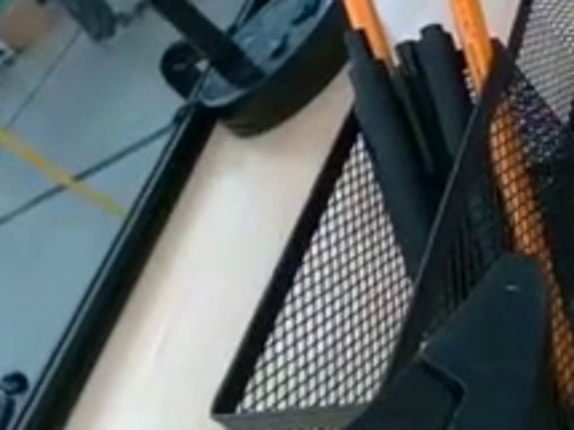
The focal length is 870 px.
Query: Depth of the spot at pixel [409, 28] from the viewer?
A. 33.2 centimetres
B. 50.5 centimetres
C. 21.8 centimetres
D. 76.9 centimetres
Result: B
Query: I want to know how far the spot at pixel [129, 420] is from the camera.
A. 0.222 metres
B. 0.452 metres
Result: B
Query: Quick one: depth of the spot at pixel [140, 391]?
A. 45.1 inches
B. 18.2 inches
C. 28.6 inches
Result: B
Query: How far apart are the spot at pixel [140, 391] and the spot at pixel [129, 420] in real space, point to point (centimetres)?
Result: 1.5 centimetres
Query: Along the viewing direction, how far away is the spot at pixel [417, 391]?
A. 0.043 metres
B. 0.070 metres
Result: B
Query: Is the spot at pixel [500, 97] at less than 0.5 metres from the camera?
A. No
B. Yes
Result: B
